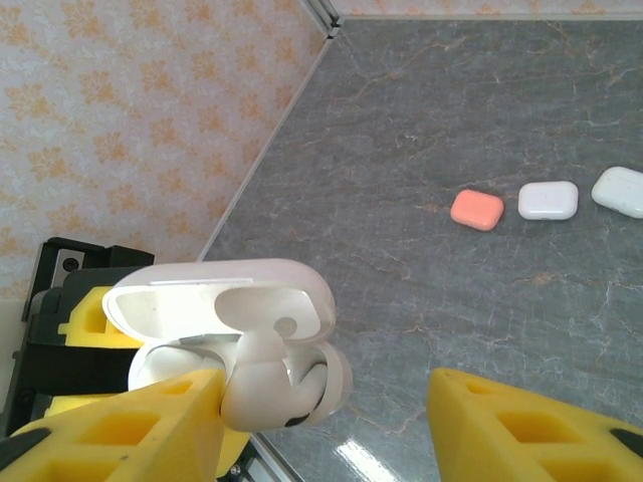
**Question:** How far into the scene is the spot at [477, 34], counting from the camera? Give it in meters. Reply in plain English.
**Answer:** Seen from the camera, the spot at [477, 34] lies at a depth of 0.60 m.

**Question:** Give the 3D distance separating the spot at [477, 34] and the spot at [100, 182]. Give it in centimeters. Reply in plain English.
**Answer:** The distance from the spot at [477, 34] to the spot at [100, 182] is 66 cm.

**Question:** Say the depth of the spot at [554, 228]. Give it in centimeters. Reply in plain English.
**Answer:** The range from the camera to the spot at [554, 228] is 44 cm.

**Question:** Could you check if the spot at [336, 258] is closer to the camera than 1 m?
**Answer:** Yes

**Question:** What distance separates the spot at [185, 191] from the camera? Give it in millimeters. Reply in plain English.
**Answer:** Seen from the camera, the spot at [185, 191] lies at a depth of 788 mm.

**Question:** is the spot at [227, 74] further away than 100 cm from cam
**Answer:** No

